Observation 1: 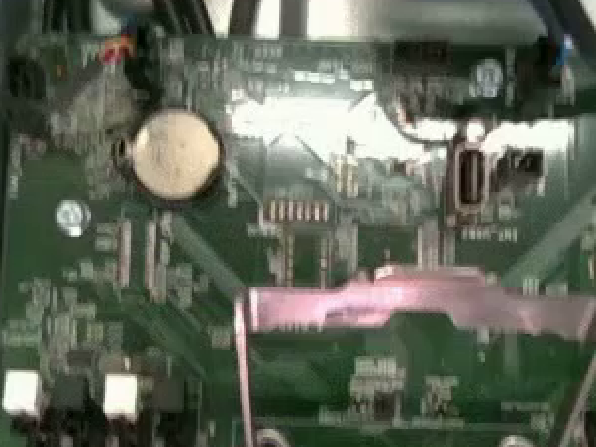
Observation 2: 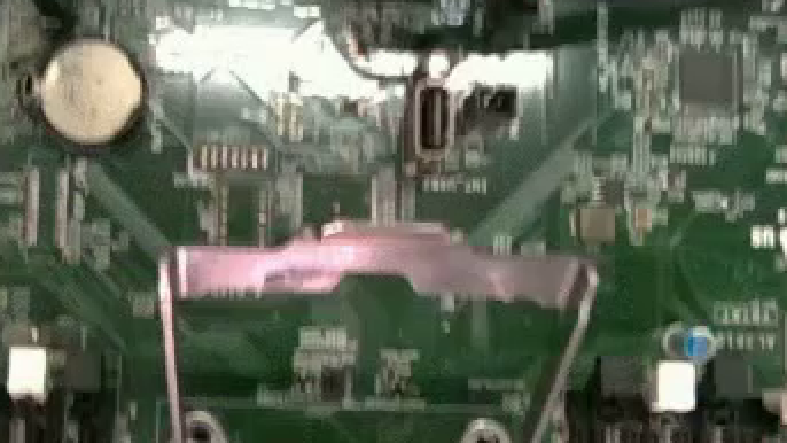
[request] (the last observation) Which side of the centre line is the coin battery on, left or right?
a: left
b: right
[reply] a
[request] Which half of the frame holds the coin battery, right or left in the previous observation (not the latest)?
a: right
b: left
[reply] b
